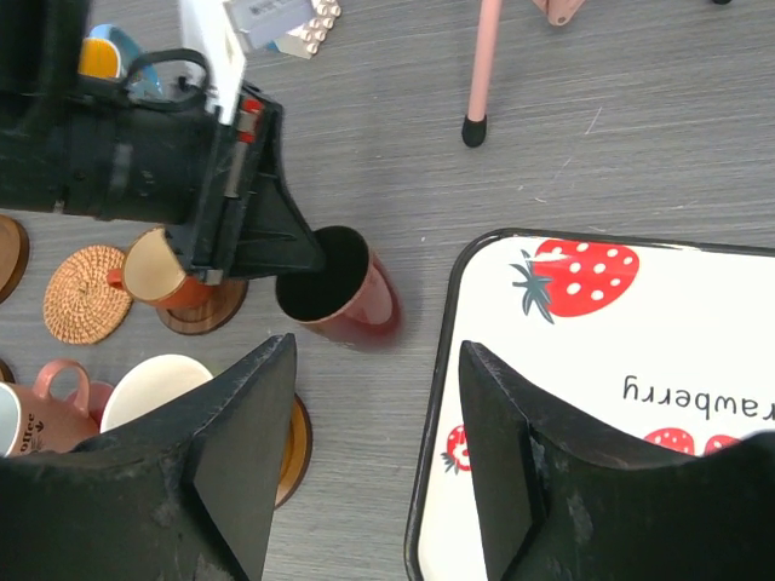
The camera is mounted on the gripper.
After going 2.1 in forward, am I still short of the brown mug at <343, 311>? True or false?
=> true
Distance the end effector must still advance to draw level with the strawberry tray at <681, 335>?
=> ~11.7 cm
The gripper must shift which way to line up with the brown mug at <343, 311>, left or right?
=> left
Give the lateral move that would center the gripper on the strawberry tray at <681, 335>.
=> right 20.2 cm
